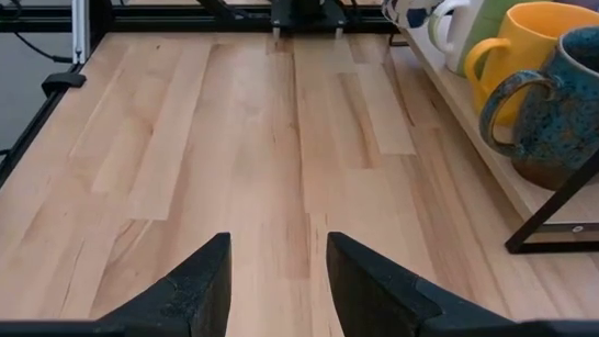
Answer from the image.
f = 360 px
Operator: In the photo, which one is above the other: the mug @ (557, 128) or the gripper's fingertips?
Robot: the mug @ (557, 128)
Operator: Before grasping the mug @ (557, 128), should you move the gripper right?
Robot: yes
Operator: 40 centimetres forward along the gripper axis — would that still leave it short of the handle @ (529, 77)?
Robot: no
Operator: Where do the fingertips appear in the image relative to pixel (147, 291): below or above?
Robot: above
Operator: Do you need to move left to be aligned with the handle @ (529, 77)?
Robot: no
